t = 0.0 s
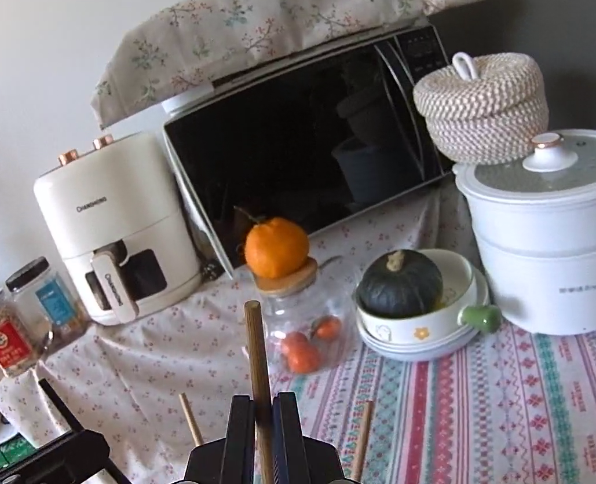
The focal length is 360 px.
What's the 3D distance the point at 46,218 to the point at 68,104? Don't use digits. thirty-two centimetres
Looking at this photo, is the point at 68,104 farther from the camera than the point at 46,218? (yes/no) yes
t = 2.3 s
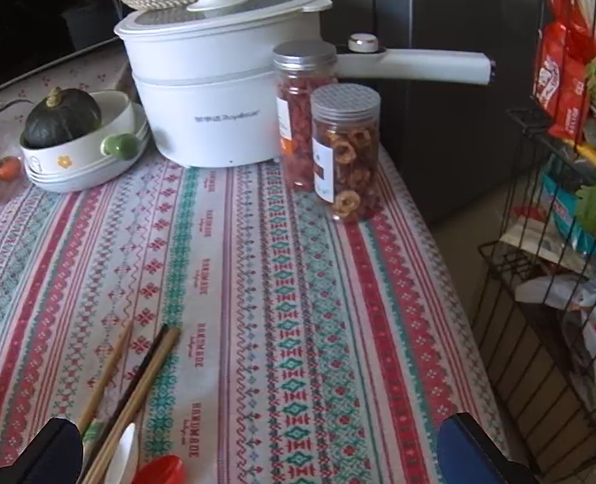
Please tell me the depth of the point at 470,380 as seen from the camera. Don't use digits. twenty-seven centimetres
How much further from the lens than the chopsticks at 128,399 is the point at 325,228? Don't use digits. thirteen centimetres
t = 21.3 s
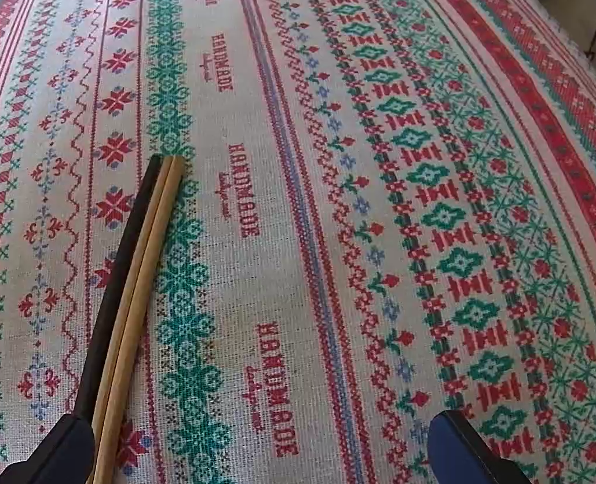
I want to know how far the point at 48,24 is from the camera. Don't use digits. twenty-one centimetres
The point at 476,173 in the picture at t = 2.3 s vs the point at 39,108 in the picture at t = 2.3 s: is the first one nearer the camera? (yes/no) no
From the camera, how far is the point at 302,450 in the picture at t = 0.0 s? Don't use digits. nine centimetres
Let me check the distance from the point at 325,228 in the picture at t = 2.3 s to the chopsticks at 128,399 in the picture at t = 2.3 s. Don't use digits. twenty-three centimetres
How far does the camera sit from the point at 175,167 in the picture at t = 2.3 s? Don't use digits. fifty centimetres
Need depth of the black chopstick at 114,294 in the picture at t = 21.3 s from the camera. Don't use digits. thirteen centimetres
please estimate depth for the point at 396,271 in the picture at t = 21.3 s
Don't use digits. fourteen centimetres
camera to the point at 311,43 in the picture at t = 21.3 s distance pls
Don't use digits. nineteen centimetres
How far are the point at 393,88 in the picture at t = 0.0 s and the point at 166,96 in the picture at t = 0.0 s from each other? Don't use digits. thirty-four centimetres
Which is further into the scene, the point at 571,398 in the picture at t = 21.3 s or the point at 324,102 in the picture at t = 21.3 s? the point at 324,102 in the picture at t = 21.3 s
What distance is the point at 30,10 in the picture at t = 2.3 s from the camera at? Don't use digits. forty-nine centimetres
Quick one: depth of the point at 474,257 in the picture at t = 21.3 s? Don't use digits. fourteen centimetres
